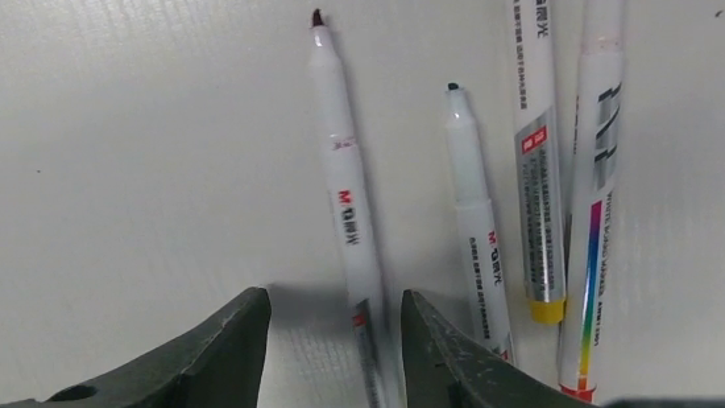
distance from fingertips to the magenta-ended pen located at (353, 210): 28mm.
